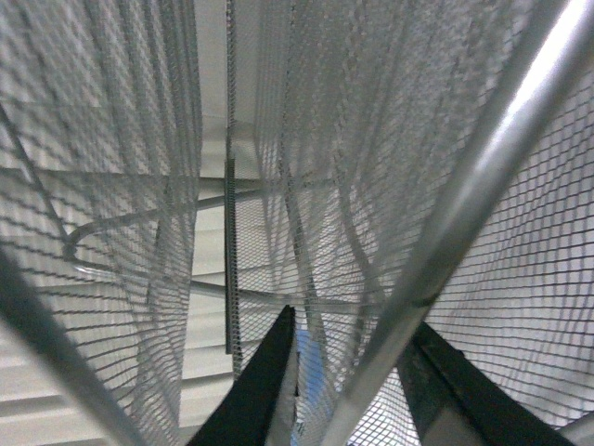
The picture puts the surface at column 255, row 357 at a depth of 76 mm.
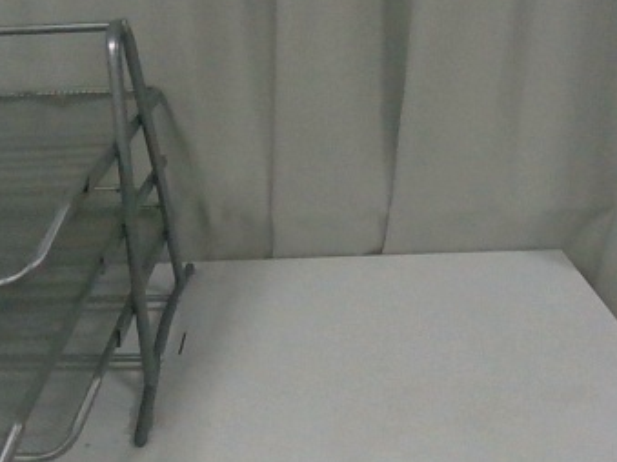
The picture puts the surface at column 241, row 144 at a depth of 703 mm.
